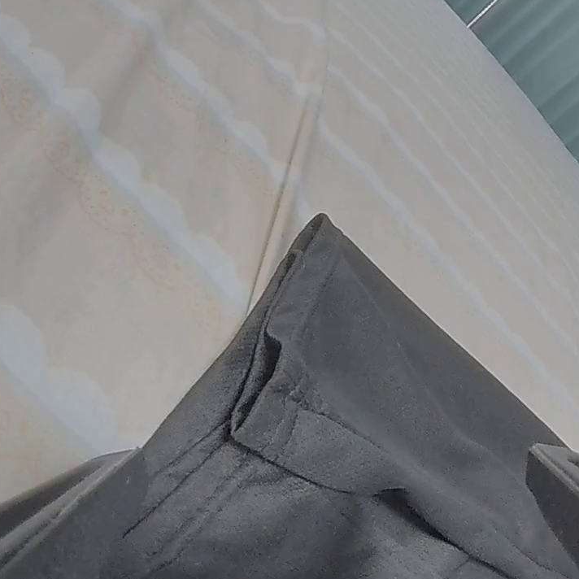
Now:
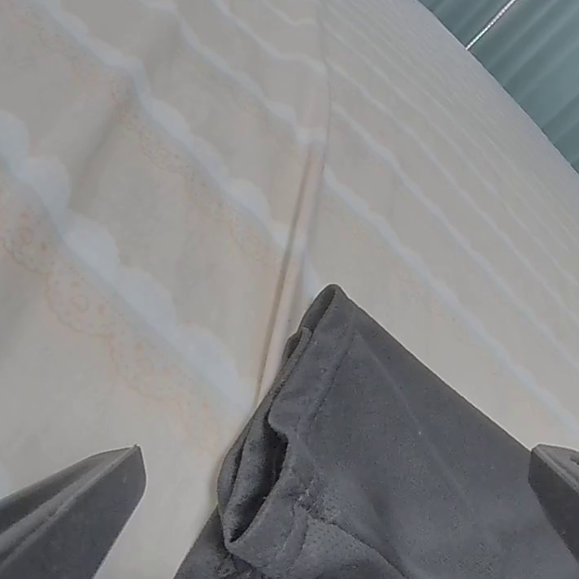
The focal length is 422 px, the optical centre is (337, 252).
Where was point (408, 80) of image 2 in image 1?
[404, 50]
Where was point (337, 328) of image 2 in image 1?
[324, 251]
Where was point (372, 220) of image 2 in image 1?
[361, 168]
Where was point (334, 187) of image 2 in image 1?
[327, 136]
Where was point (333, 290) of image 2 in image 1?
[321, 218]
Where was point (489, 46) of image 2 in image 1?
[489, 26]
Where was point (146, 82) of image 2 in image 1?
[163, 34]
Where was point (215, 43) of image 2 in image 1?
[223, 4]
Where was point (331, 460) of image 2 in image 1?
[313, 354]
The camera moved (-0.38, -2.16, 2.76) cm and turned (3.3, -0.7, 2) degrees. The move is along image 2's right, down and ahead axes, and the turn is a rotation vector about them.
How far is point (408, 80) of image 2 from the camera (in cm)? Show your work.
Same point in image 1: (404, 50)
Lens distortion: too large to triangulate
Estimated depth ~ 48.0 cm
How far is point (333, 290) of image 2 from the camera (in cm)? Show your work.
Same point in image 1: (321, 218)
Lens distortion: small
Without the rotation = (321, 218) rotated by (-3.3, 0.7, -2) degrees = (325, 243)
Disparity in y = 243 - 290 = -47 px
Pixels from centre = 243 - 252 = -9 px
Depth = (focal length * move down - pixels from centre * move ahead) / disparity = (422 * (-2.16) - (-9) * 2.76) / (-47) = (-911.52 - (-24.84)) / (-47) = -886.68 / (-47) = 18.9 cm
